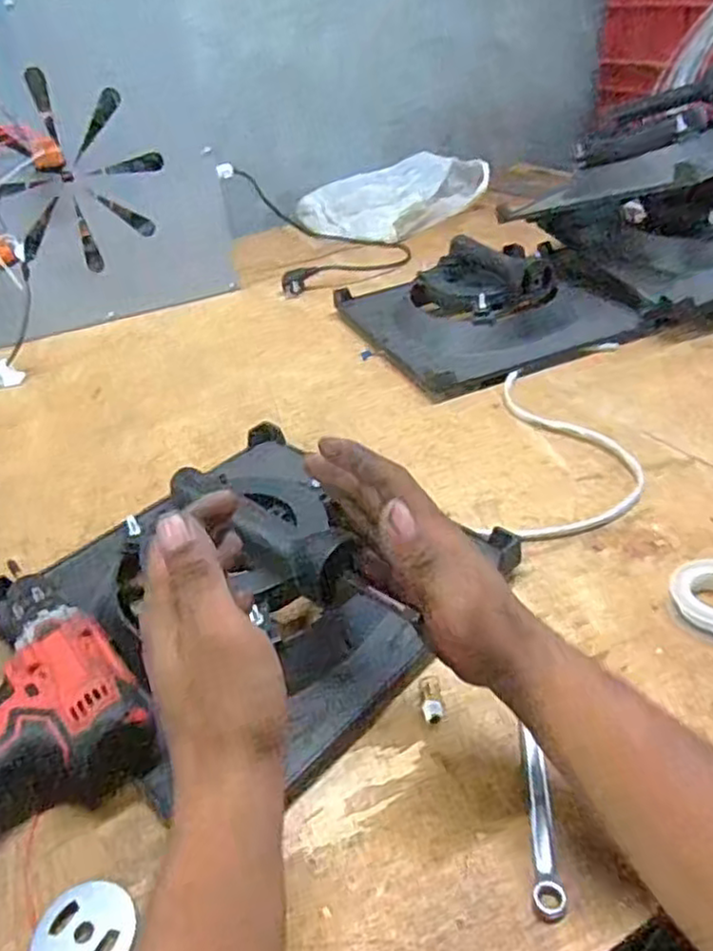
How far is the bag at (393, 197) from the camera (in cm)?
128.4
